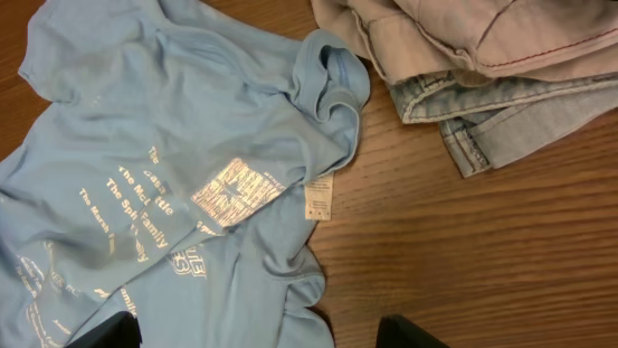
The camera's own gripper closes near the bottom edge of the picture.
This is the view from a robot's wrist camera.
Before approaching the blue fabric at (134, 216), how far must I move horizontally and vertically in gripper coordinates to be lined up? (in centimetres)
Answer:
11.8 cm left; 8.6 cm down
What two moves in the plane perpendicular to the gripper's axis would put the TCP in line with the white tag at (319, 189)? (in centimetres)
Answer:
4.9 cm right; 4.4 cm down
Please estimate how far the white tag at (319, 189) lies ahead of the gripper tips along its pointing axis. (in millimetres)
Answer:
201 mm
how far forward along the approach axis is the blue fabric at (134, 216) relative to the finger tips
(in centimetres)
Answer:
23.4 cm
